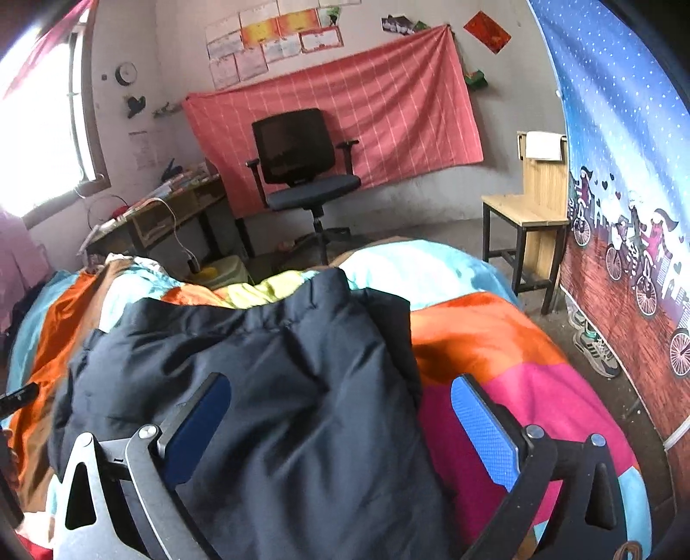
**How far off is the black office chair at (302, 164) from whoever took this picture? (in millimetres)**
Approx. 1420 mm.

**Can you tell me whether pixel (268, 108) or the cover at (496, 345) is closer to the camera?**
The cover at (496, 345).

**Between the cluttered desk at (164, 207) and the black office chair at (302, 164), how far is it? (in millimetres)**
Approx. 832 mm.

**Which object, the wooden chair at (535, 207) or the cluttered desk at (164, 207), has more distance to the camera?**
The cluttered desk.

**Estimate the distance from the camera to pixel (200, 397). (in millimetres)**
Approx. 86 mm.

**Say the depth of pixel (490, 105). (in millimetres)**
Approx. 1257 mm.

**When you look at this picture and think about how far things are from the camera, which would you say is nearer, pixel (140, 417) or pixel (225, 213)?**
Pixel (140, 417).

**Is it pixel (365, 321) or pixel (415, 151) that's farther from the camera?**
Pixel (415, 151).

